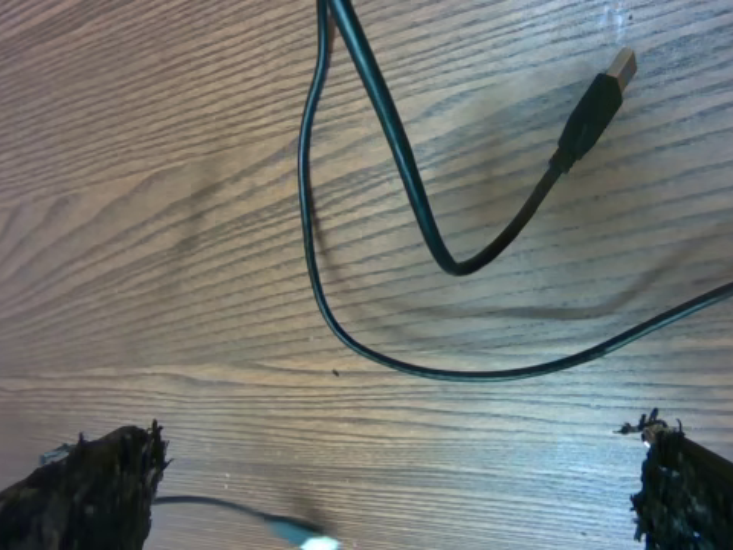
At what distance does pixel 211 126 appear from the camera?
10.28 inches

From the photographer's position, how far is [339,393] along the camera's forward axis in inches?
11.22

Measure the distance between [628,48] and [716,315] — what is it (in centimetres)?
11.3

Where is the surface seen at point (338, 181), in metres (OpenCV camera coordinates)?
(-0.013, -0.045, 0.242)

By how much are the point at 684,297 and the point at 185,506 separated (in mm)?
362

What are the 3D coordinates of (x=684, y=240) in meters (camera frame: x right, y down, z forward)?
(0.128, -0.014, 0.189)

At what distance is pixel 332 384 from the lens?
285 millimetres

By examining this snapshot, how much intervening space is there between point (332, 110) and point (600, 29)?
0.118 metres

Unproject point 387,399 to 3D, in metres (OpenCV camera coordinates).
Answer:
(0.012, 0.068, 0.273)

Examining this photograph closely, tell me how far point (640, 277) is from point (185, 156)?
0.767 feet

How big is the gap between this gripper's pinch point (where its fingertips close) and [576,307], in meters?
0.150

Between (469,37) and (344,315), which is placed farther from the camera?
(344,315)

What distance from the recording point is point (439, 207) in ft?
0.741

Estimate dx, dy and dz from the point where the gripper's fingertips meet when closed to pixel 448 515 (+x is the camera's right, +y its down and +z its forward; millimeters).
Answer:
(40, 105, 188)

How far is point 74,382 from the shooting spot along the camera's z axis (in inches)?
15.04

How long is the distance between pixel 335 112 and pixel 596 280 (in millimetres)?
140

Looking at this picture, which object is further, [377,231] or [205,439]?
[205,439]

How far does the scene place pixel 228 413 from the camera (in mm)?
326

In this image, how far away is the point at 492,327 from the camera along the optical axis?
0.234 meters

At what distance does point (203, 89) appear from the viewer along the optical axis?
0.839 feet

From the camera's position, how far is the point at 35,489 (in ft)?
0.228

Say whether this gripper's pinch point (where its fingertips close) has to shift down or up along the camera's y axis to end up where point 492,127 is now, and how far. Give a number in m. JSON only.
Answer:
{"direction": "up", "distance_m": 0.096}

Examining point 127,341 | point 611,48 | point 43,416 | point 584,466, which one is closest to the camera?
point 611,48

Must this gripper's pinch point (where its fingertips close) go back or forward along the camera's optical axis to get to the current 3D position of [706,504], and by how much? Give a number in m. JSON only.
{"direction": "back", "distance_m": 0.021}

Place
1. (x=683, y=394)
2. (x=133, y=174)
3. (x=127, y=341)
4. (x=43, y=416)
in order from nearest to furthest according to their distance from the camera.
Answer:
(x=683, y=394), (x=133, y=174), (x=127, y=341), (x=43, y=416)

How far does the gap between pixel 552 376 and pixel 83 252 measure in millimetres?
294

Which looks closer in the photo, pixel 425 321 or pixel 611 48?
pixel 611 48
